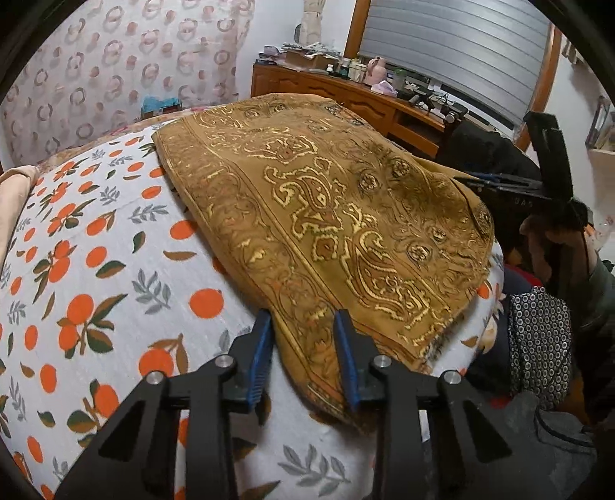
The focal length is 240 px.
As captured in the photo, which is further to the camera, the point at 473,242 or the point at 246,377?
the point at 473,242

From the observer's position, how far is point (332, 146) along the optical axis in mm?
181

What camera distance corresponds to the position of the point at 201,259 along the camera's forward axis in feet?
0.483

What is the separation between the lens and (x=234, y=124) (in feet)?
0.812

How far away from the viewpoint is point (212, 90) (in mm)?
1575

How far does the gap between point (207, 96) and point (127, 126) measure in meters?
0.965

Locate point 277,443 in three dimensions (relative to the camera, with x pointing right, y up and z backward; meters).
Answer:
(-0.014, -0.091, -0.087)

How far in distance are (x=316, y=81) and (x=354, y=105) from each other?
379 millimetres

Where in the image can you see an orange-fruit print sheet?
(88, 269)

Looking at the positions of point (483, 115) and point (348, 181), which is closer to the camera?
point (348, 181)

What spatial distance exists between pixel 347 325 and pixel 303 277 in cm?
3.7

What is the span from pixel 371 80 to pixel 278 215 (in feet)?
5.398

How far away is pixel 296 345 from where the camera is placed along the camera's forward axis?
0.108m

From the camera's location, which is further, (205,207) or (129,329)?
(205,207)

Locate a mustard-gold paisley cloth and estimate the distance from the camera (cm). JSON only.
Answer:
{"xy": [330, 215], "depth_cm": 14.9}

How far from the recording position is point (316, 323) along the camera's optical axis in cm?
11.2

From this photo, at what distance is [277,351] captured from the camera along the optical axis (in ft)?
0.386

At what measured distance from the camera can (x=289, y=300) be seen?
118mm

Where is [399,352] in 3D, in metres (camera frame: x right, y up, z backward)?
(0.047, -0.048, -0.104)
